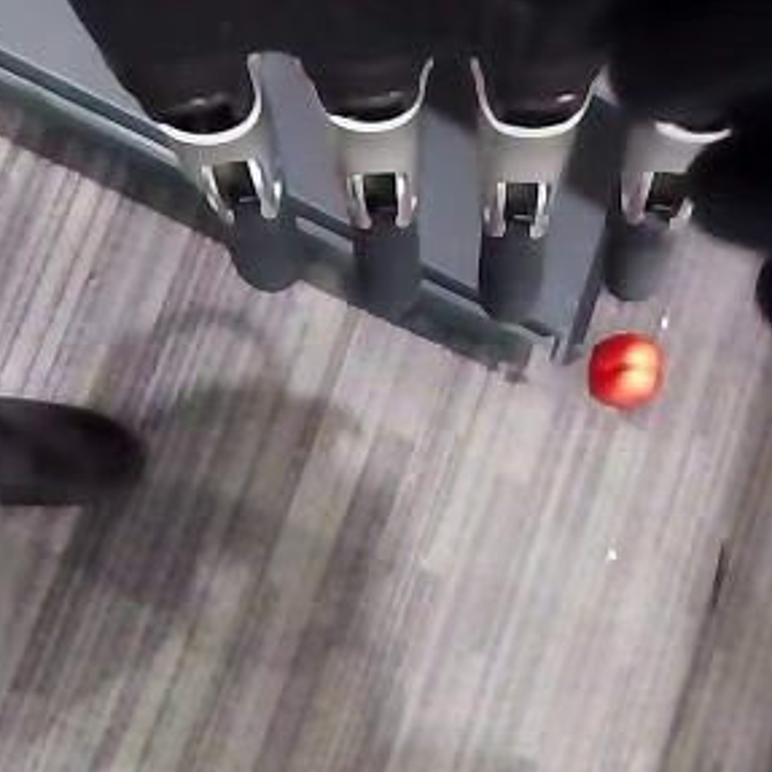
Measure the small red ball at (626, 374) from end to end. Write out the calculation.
Actual span: about 6.0 cm
Opposite edges: (626, 332), (626, 407)
Span in pixels = 407 - 332 = 75 px
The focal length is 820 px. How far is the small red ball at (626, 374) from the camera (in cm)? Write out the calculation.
Distance from the camera = focal length * actual span / span in pixels = 820 * 6.0 / 75 = 65.6 cm
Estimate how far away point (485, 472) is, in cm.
66.4
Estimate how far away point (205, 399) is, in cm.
58.5
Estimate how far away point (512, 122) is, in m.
0.12
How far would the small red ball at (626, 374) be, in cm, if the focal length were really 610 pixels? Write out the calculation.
Distance from the camera = focal length * actual span / span in pixels = 610 * 6.0 / 75 = 48.8 cm
